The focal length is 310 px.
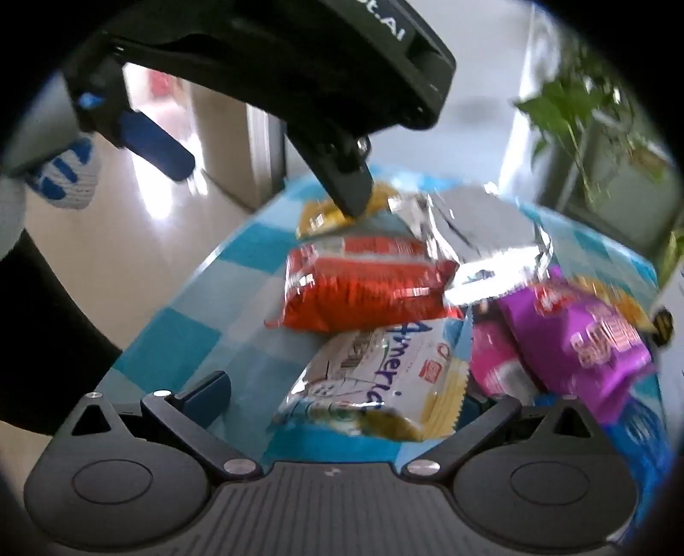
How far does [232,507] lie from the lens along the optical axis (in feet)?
0.138

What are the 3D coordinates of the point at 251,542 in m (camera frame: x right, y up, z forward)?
(-0.012, -0.037, 0.035)

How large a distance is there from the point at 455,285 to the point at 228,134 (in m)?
0.872

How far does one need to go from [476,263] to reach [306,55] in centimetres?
13.5

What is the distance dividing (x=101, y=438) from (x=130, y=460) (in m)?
0.012

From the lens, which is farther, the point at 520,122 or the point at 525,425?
the point at 520,122

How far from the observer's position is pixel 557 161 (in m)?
0.476

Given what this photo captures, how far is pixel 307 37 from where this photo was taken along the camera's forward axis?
6.0cm

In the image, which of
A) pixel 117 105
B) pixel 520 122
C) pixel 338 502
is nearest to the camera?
pixel 338 502

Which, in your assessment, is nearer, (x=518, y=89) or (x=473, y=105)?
(x=518, y=89)

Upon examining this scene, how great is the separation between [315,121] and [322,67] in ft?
0.060

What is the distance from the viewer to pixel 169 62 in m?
0.073

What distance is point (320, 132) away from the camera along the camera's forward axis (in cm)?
8.5

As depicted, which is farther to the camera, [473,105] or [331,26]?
[473,105]

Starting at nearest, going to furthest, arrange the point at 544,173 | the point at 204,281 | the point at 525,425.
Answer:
the point at 525,425, the point at 204,281, the point at 544,173

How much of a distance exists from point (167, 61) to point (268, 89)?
3.9 centimetres

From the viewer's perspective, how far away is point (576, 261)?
23.8 cm

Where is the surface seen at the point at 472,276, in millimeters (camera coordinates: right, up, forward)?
(77, 9, 163)

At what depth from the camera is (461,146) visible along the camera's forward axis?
37.7cm

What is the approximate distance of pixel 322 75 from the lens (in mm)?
68

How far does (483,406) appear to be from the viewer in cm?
8.3

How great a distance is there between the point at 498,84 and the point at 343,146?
0.350m

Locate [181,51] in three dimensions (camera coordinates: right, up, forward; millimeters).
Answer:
(-48, 76, 70)
